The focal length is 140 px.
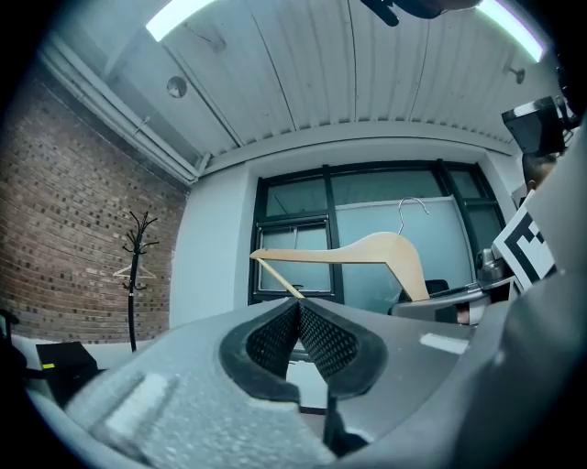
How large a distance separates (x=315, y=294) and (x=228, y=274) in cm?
84.0

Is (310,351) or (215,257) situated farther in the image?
(215,257)

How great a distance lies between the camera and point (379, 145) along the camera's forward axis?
1.22m

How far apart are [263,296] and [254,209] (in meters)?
1.01

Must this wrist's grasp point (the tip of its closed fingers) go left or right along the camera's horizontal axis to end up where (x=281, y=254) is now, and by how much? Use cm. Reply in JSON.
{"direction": "left", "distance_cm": 3.3}

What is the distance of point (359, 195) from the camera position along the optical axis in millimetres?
1483

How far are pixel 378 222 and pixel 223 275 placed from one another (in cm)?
164.0

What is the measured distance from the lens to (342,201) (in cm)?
150.9

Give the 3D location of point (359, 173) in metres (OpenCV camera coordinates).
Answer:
(0.808, -0.745, 1.567)

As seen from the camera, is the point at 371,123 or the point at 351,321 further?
the point at 371,123

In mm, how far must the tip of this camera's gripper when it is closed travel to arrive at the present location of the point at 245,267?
1371

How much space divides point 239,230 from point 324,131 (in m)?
1.42

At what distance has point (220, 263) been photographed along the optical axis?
126.2cm

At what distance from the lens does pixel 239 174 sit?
1.60 meters

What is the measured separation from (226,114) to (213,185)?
0.92m

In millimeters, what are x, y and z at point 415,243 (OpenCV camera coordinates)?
(1217, 106, 1125)

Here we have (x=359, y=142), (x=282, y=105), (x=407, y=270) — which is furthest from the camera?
(x=359, y=142)

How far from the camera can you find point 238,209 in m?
1.41

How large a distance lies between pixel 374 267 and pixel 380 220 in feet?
1.65

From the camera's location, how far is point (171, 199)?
4.936 feet

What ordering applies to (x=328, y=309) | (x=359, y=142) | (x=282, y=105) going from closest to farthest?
(x=328, y=309) → (x=282, y=105) → (x=359, y=142)

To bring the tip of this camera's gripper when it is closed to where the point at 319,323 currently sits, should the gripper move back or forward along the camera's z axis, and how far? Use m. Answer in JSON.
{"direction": "back", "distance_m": 0.038}

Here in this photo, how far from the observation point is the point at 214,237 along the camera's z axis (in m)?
1.39

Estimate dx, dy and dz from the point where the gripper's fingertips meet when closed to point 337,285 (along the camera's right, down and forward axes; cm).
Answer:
(36.7, 41.5, 104.3)

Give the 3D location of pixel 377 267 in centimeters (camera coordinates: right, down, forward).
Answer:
(77.0, 32.1, 115.7)

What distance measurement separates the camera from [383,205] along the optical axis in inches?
52.63

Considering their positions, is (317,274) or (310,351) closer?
(310,351)
